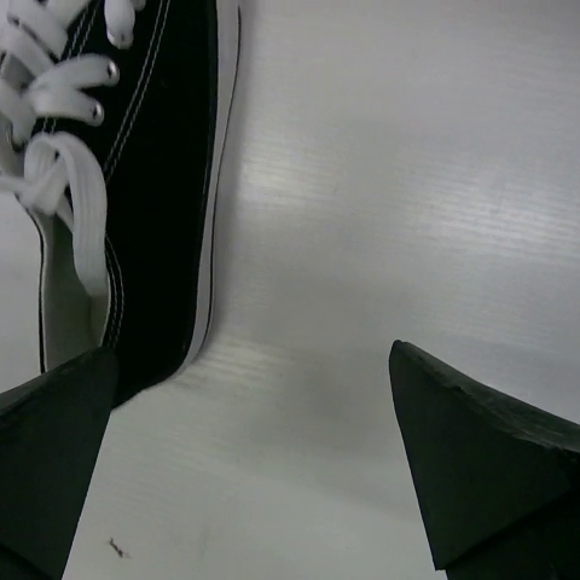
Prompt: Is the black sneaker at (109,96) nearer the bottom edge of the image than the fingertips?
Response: No.

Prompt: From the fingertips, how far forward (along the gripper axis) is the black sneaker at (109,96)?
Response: 9 centimeters.

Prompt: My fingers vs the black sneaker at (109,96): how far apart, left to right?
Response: Left: 5 centimeters.

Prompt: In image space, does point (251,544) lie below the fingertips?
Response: Yes.

